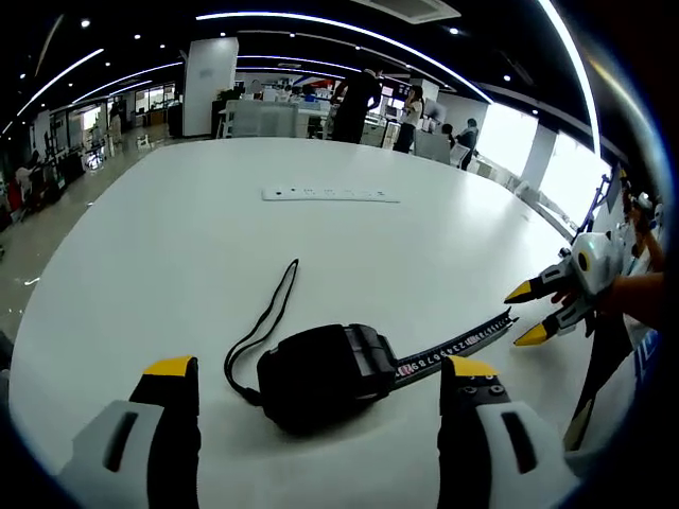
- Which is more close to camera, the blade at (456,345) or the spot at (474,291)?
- The blade at (456,345)
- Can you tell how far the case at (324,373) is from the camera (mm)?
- 97mm
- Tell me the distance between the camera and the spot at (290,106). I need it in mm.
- 1278mm
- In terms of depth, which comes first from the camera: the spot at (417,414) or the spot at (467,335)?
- The spot at (417,414)
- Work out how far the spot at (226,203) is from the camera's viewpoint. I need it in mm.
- 352mm
